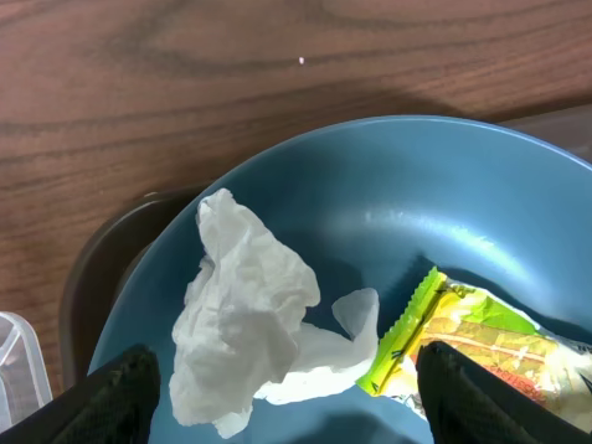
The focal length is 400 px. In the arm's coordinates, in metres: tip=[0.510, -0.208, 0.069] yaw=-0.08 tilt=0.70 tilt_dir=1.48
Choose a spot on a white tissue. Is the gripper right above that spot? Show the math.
White tissue: pixel (252, 355)
Going straight down, the gripper lands at: (280, 360)
Error right in the image: about -0.008 m
Error up in the image: about 0.001 m
Image right, in the arm's axes = (cos(yaw), sin(yaw)) = (cos(-0.08), sin(-0.08)) = (0.997, -0.080)
Image up, in the arm's axes = (-sin(yaw), cos(yaw)) = (0.080, 0.997)
Move = error right * image right + error up * image up = -0.008 * (0.997, -0.080) + 0.001 * (0.080, 0.997) = (-0.008, 0.002) m
New position = tip + move = (0.510, -0.208) + (-0.008, 0.002) = (0.502, -0.206) m
Distance to move = sqrt((-0.008)^2 + 0.002^2) = 0.008 m
Lined up (within 0.02 m)? 0.008 < 0.02, so yes
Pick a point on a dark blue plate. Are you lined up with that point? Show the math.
Dark blue plate: pixel (390, 195)
Going straight down, the gripper lands at: (280, 360)
Error right in the image: about 0.042 m
Error up in the image: about 0.060 m
Image right, in the arm's axes = (cos(yaw), sin(yaw)) = (cos(-0.08), sin(-0.08)) = (0.997, -0.080)
Image up, in the arm's axes = (-sin(yaw), cos(yaw)) = (0.080, 0.997)
Move = error right * image right + error up * image up = 0.042 * (0.997, -0.080) + 0.060 * (0.080, 0.997) = (0.047, 0.056) m
New position = tip + move = (0.510, -0.208) + (0.047, 0.056) = (0.557, -0.152) m
Distance to move = sqrt(0.047^2 + 0.056^2) = 0.073 m
Lined up (within 0.02 m)? 0.073 >= 0.02, so no
